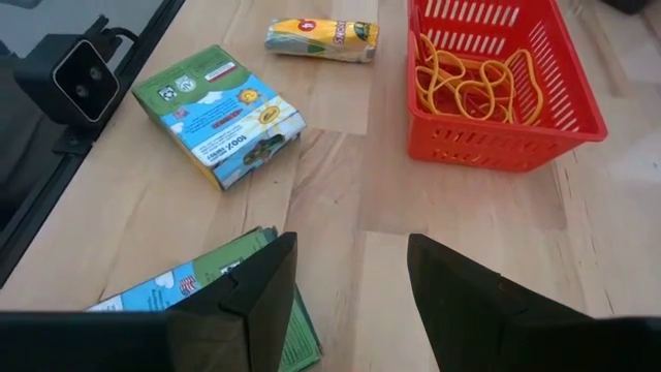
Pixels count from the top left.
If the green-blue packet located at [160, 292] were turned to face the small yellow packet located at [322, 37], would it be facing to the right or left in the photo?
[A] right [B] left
[A] right
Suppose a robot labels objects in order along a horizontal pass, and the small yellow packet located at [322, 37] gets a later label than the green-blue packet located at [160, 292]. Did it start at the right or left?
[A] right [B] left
[B] left
